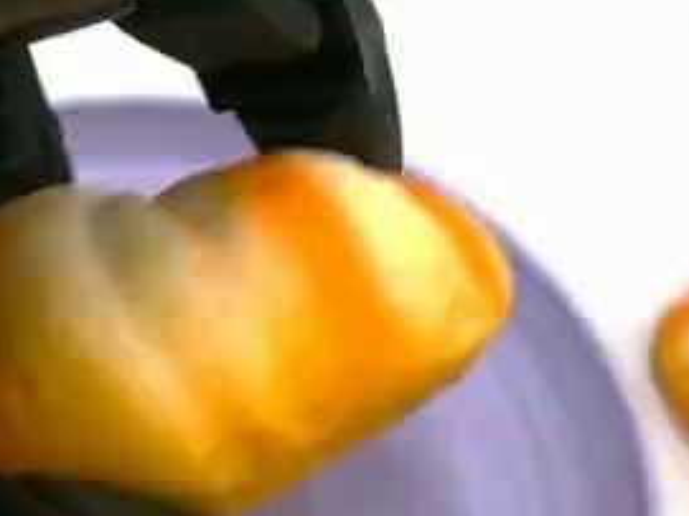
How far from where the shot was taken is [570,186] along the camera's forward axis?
0.321m

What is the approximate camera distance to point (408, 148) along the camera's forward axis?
319 millimetres

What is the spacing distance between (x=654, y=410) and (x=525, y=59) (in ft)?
0.506

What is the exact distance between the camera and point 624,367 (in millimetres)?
270

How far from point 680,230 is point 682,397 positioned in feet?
0.262

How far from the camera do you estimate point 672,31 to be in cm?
40.1

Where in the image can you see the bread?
(202,324)

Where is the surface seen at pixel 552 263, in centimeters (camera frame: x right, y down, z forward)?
(5.8, 0.1, 29.5)

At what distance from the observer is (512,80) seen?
14.04 inches

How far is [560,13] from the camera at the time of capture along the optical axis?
1.297 ft

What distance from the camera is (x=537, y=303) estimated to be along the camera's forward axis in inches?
9.81

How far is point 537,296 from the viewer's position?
9.85 inches

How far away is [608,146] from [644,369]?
98 millimetres

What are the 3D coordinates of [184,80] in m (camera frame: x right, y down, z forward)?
(-0.053, -0.058, 0.323)
